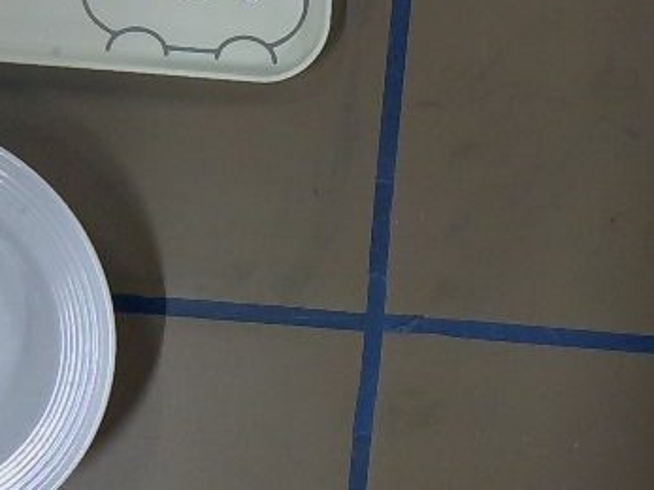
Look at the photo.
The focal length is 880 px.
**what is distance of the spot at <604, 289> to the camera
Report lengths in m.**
approximately 0.473 metres

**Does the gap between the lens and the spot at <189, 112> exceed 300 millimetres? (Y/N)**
Y

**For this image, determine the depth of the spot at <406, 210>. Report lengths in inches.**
approximately 18.5 inches

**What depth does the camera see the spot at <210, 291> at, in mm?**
approximately 478 millimetres

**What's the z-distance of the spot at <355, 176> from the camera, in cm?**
approximately 46.9 centimetres

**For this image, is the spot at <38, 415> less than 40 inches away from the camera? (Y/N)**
Y

